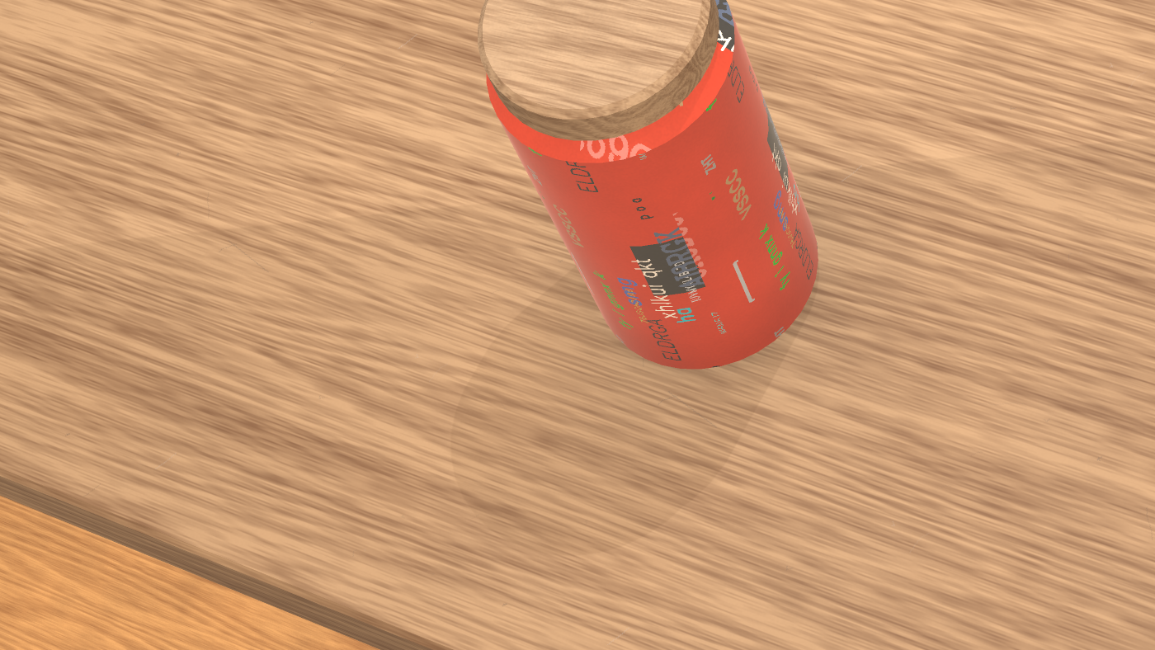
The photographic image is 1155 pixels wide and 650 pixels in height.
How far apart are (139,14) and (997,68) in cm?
30.9

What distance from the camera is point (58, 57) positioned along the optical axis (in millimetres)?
1031

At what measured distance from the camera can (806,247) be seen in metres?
0.887

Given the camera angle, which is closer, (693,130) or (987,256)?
(693,130)

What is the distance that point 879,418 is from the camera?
0.879m

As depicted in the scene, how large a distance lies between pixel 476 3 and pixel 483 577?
215mm

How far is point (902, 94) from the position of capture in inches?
36.68

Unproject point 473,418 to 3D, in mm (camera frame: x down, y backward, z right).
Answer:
(30, -916, -33)

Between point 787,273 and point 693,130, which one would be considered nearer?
point 693,130

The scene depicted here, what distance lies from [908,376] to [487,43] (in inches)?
7.03

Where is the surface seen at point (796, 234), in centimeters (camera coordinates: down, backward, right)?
(-2.7, -87.5, 6.6)

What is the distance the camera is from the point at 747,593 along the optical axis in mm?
863

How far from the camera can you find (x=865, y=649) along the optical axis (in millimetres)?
844

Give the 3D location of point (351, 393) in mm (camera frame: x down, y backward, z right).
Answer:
(22, -932, -73)

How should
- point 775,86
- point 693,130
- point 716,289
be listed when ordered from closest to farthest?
point 693,130 → point 716,289 → point 775,86

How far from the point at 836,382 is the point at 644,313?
65 millimetres

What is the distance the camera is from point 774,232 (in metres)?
0.858

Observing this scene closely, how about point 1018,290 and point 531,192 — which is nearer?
point 1018,290

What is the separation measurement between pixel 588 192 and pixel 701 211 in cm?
3.5

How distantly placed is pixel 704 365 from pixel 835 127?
3.76 inches

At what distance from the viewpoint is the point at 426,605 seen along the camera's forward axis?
2.916 feet

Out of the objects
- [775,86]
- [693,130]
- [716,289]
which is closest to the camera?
[693,130]

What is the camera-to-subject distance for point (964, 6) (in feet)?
3.089
